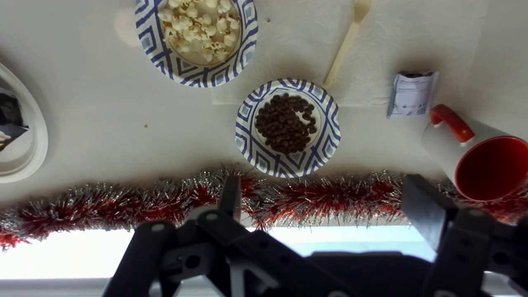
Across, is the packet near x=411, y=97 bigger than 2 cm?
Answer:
yes
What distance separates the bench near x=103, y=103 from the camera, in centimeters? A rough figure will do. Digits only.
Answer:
46
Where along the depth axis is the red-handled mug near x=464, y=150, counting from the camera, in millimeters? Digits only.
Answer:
362
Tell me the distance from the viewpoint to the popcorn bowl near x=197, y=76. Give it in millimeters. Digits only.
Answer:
402
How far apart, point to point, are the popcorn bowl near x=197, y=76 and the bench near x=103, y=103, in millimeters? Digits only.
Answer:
165
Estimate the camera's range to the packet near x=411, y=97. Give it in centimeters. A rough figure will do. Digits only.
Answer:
42
